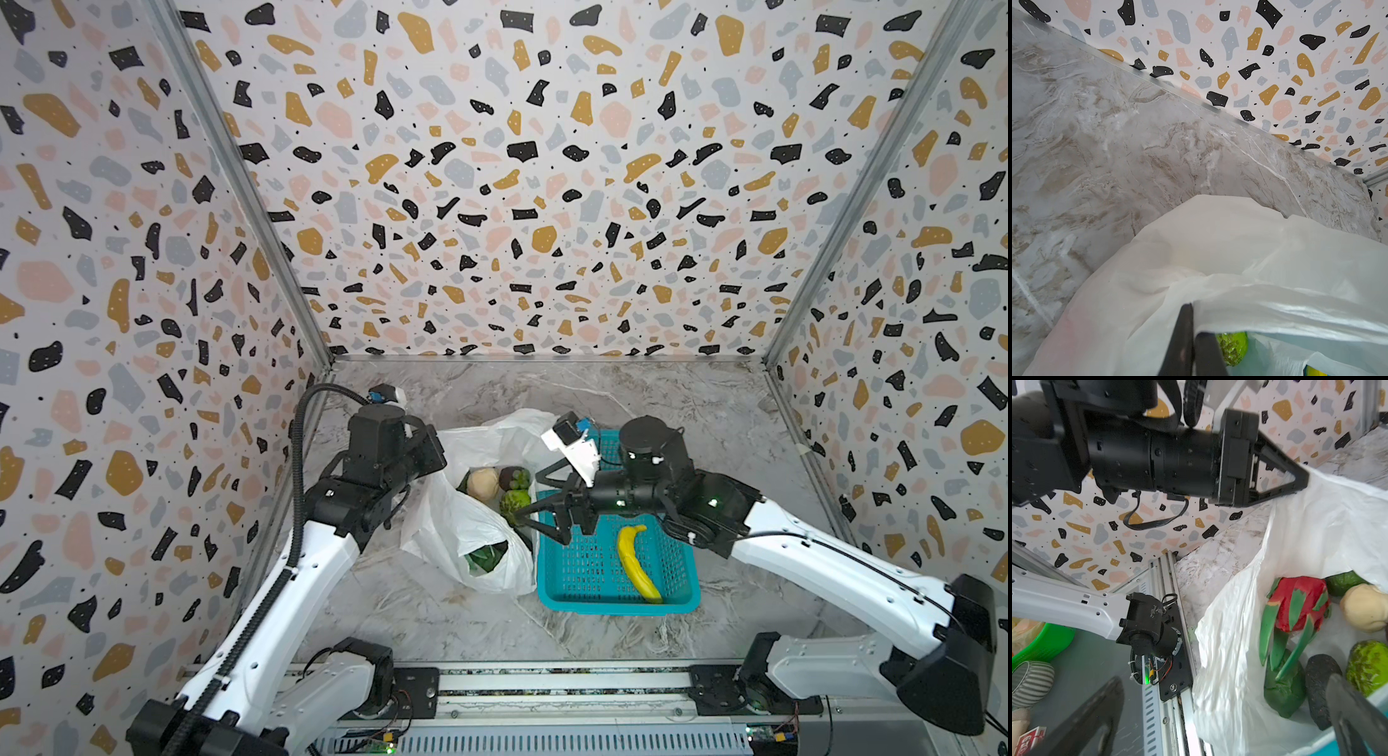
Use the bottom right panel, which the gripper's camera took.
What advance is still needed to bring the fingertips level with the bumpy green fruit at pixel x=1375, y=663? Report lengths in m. 0.110 metres along the approach axis.
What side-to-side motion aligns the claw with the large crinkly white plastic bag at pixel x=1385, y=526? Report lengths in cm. Close to 15.9 centimetres to the right.
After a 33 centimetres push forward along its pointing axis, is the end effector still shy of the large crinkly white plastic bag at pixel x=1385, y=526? nope
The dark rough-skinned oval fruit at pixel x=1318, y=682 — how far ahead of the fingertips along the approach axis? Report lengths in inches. Around 4.7 inches to go.
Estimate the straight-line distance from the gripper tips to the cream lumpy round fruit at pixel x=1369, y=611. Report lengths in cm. Looks like 28.1 centimetres.
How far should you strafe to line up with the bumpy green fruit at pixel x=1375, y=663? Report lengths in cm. That's 18.0 centimetres to the right.
